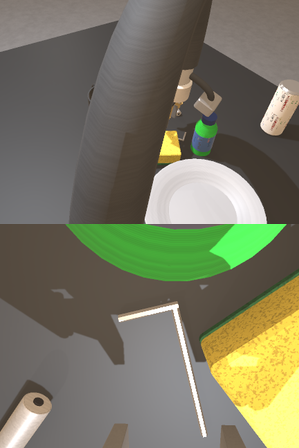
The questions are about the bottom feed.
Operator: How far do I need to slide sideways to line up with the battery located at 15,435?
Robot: left 3.0 inches
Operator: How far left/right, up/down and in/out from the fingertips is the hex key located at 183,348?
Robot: right 0.2 inches, up 1.0 inches, forward 1.3 inches
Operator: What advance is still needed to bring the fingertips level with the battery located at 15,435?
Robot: 0.8 inches
